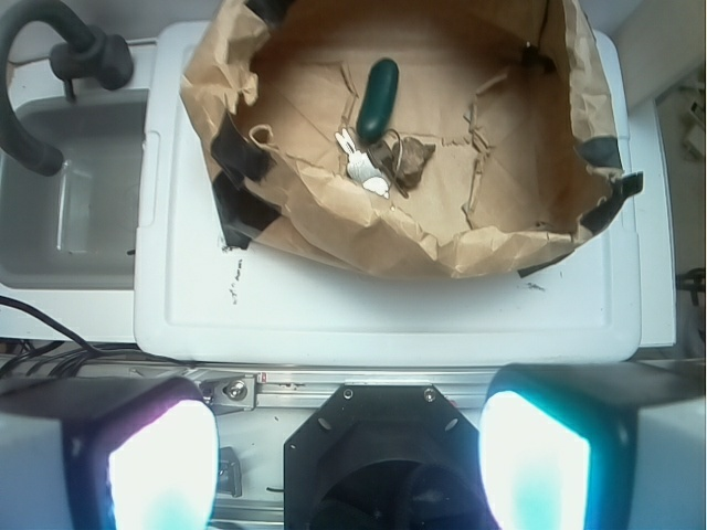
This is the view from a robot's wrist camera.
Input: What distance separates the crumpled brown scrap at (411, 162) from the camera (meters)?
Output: 0.273 m
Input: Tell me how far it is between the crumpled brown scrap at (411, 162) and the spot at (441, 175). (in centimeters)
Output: 3.0 cm
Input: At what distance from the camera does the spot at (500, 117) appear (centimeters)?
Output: 28.7 cm
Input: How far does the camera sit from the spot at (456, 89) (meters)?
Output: 0.293 m
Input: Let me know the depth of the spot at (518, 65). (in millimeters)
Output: 281 mm
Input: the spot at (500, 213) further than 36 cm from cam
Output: no
